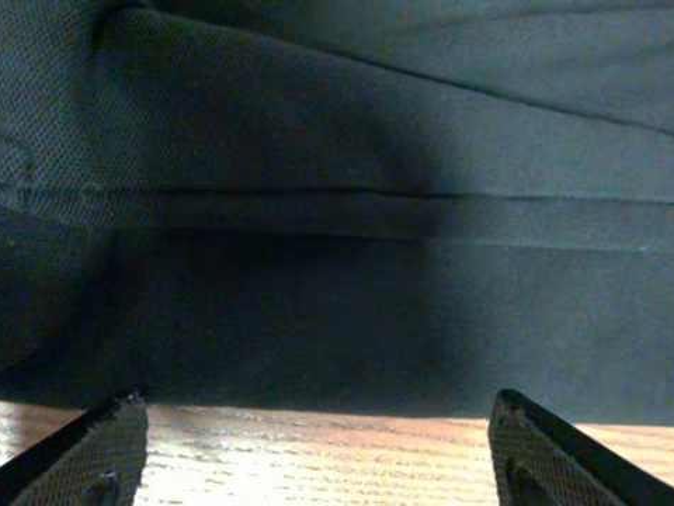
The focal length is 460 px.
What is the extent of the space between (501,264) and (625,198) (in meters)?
0.052

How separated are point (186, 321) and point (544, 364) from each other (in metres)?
0.111

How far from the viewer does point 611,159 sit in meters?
0.158

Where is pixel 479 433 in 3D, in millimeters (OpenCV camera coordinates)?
(43, 55, 142)

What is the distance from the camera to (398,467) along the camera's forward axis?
13.2 cm

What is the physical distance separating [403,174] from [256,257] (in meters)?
0.047

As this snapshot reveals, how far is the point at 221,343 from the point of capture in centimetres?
11.7

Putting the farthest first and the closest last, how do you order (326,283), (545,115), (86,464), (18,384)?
(545,115)
(326,283)
(18,384)
(86,464)

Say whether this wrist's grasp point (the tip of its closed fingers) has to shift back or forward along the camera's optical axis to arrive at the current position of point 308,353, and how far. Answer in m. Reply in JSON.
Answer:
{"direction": "forward", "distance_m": 0.029}

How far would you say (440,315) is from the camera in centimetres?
13.7

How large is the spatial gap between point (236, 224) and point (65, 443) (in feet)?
0.203

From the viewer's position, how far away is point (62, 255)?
0.101m

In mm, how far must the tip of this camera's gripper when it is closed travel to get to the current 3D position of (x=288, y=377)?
27

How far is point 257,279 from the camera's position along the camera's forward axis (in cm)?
12.3

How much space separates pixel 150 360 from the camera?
0.110 meters

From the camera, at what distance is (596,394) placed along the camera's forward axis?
15.7cm

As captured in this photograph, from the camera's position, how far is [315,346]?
12.5cm

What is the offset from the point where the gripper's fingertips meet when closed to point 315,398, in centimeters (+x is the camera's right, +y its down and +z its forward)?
(0.1, 0.5, 2.7)

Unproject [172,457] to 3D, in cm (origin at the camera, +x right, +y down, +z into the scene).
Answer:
(-4.1, 5.1, 11.0)

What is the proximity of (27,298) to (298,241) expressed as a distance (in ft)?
0.221

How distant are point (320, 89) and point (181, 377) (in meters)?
0.082

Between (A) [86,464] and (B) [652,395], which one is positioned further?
(B) [652,395]

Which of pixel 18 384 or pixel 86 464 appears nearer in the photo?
pixel 86 464

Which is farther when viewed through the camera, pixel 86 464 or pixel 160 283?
pixel 160 283

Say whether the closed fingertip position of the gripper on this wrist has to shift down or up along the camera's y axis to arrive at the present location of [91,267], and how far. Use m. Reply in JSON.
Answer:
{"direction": "up", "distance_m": 0.030}

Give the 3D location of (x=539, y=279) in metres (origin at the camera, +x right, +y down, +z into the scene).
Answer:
(0.065, 0.008, 0.151)

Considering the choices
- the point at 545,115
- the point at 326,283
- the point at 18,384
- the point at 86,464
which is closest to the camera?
the point at 86,464
